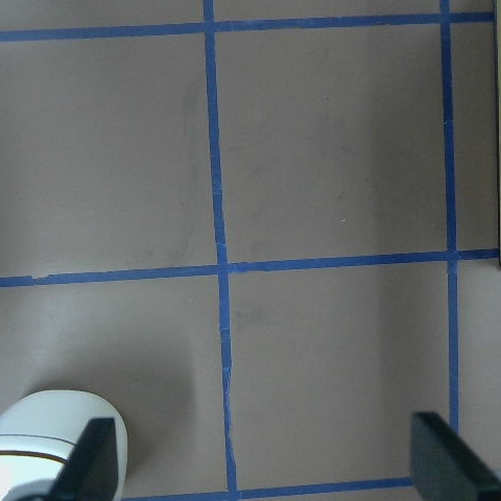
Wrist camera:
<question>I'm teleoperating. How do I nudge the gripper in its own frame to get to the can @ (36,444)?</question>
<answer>Left 15.3 centimetres, then down 10.4 centimetres, then forward 19.1 centimetres.</answer>
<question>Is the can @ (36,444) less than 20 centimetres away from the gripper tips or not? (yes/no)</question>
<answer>No.</answer>
